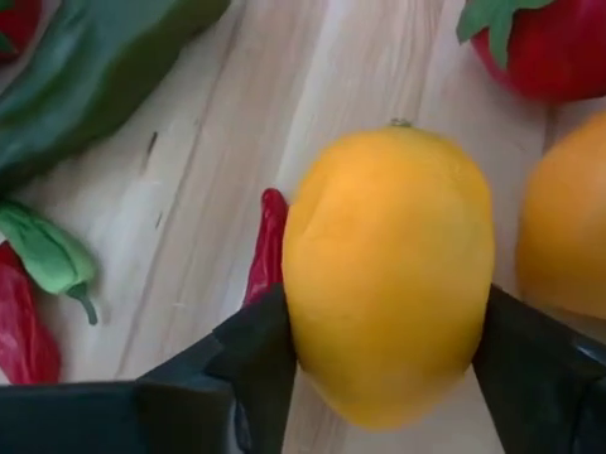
Would a depth camera at this viewpoint give the yellow fruit near column 388, row 273 a lesser depth reading than the small red chili near column 268, row 246? Return JSON.
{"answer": "yes"}

If x runs from the photo's left edge rightward, is the yellow fruit near column 388, row 273's x minus the small red chili near column 268, row 246's x negative? Return JSON.
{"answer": "no"}

Suppose the yellow fruit near column 388, row 273 and the small red chili near column 268, row 246 swapped positions. From the camera's view, which side of the small red chili near column 268, row 246 would the yellow fruit near column 388, row 273 sit on, right or left? Return JSON.
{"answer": "left"}

